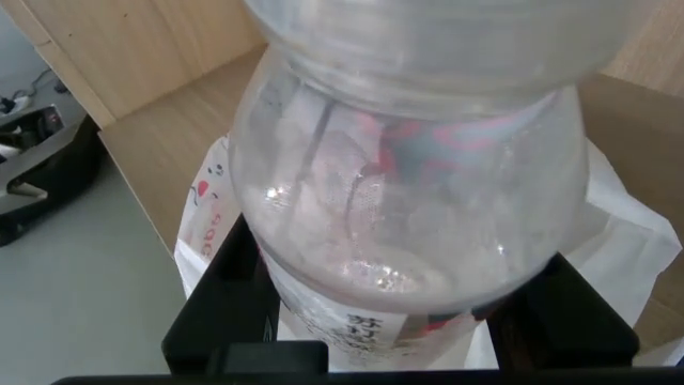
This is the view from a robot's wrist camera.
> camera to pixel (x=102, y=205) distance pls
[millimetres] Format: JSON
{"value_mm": 1249}
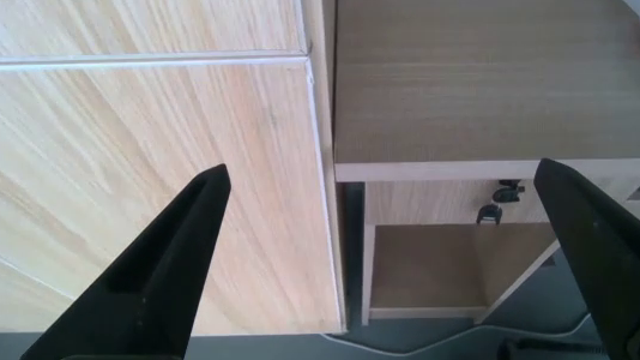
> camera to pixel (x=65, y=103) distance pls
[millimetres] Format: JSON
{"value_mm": 309}
